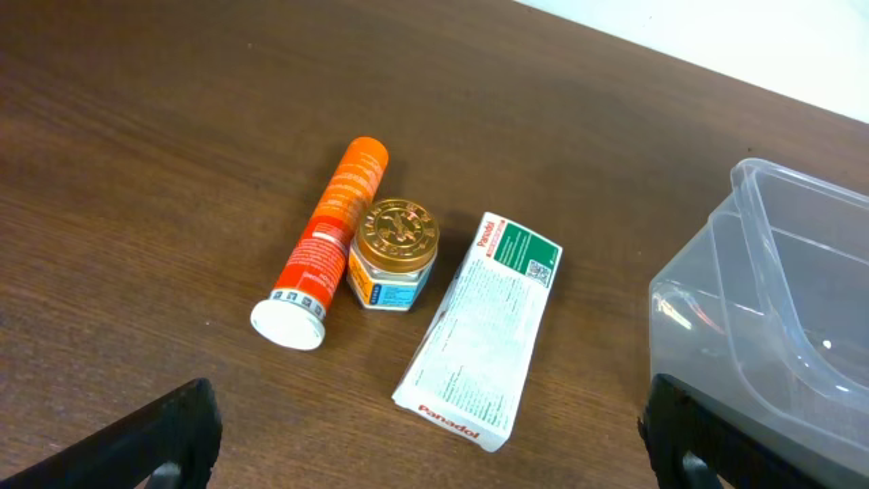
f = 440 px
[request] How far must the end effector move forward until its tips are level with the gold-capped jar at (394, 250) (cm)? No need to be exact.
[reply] 11
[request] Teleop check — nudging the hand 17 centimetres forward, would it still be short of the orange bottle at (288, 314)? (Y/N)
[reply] N
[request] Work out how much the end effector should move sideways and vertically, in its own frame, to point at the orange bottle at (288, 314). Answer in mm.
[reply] left by 66, then down by 42
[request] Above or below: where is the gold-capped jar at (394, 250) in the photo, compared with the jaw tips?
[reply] above
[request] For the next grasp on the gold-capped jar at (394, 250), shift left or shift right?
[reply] left
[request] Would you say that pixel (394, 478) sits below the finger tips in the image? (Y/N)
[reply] Y
